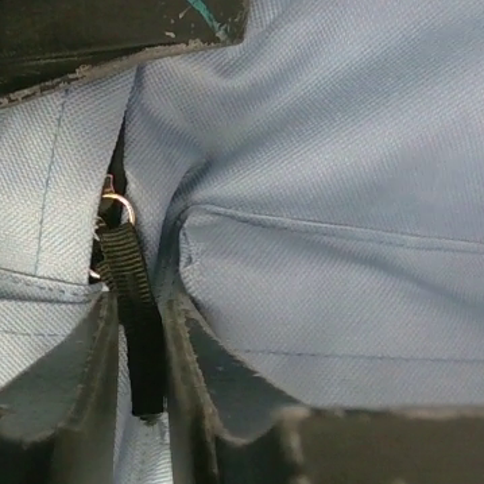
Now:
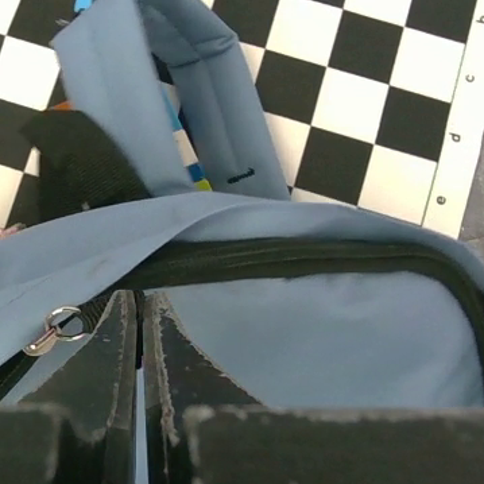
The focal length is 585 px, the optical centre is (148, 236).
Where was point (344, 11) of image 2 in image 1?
out of view
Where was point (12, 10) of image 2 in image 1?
out of view
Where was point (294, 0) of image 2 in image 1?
out of view
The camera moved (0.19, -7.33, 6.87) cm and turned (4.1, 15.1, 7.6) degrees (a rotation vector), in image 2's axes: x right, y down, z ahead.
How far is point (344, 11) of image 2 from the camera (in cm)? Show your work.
In image 1: out of view, so can't triangulate
Estimated depth: about 33.9 cm
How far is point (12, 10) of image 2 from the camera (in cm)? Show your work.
In image 1: out of view, so can't triangulate
Estimated depth: about 34.5 cm
